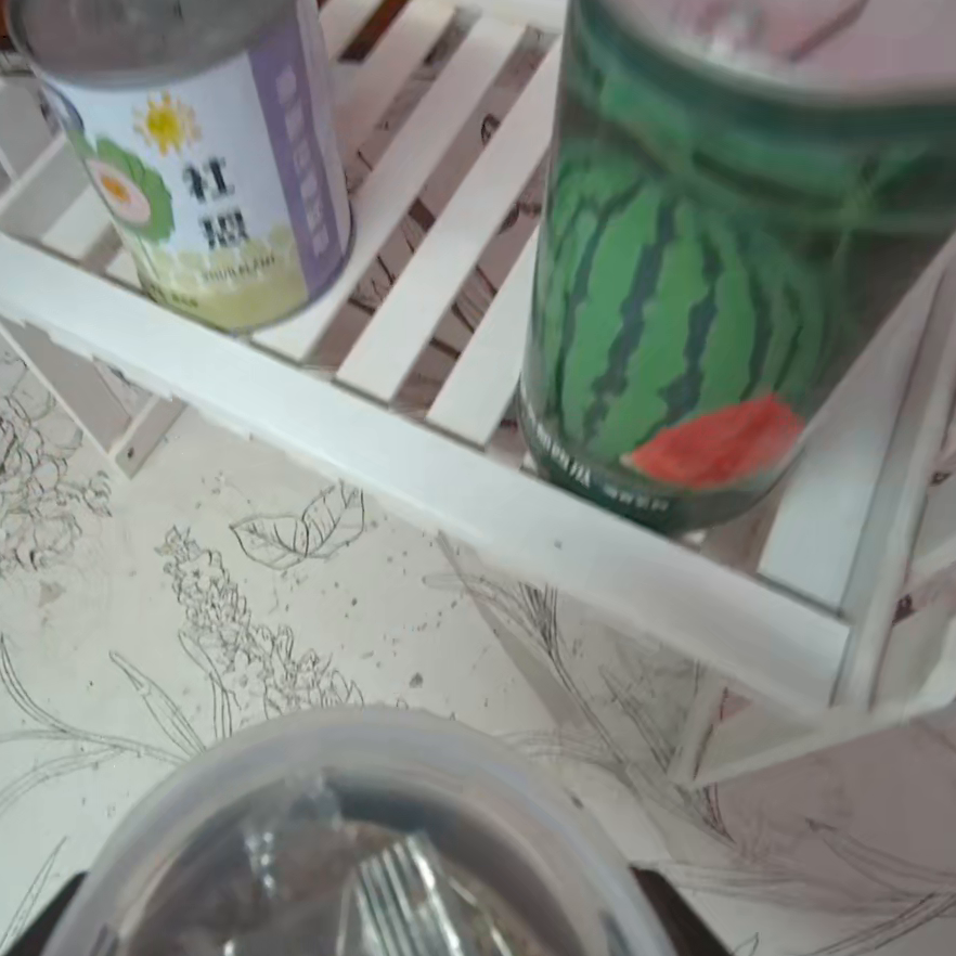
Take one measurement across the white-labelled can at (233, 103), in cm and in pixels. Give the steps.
Physical size ≈ 6.8 cm
Edge pixels: (62, 130), (330, 89)
Size in the image = √((330 − 62)² + (130 − 89)²) = 271 px
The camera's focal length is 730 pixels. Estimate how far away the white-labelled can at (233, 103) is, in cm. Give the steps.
Distance = focal length × physical size / size in the image = 730 × 6.8 / 271 = 18.3 cm
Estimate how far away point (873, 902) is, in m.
0.262
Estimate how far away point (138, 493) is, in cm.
36.8
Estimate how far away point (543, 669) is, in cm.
31.0
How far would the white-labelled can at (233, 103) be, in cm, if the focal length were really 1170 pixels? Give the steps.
Distance = focal length × physical size / size in the image = 1170 × 6.8 / 271 = 29.4 cm
